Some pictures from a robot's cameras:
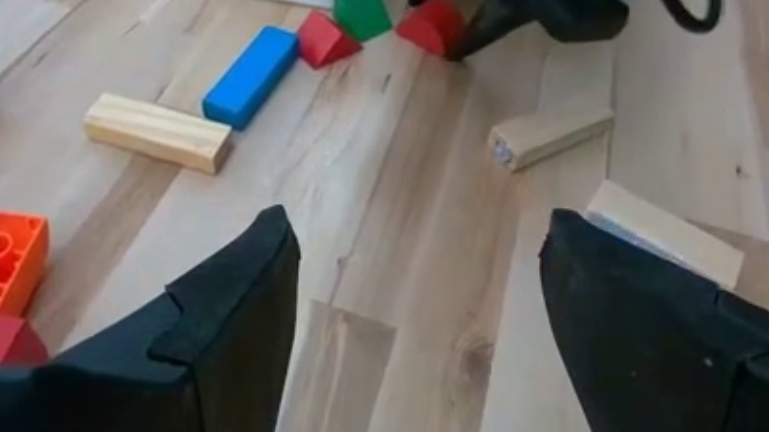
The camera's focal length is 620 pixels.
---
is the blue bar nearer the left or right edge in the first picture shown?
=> Left
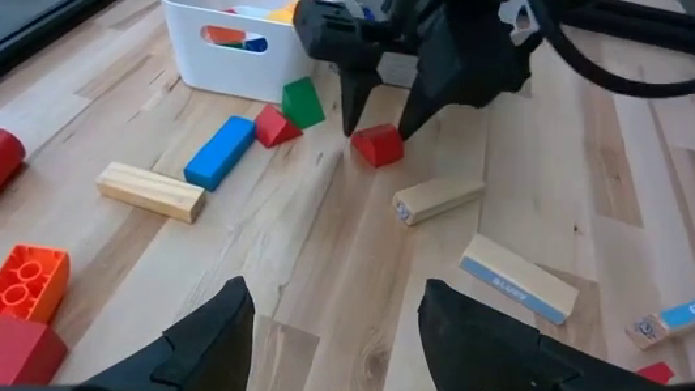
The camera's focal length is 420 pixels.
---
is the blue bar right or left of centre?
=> Left
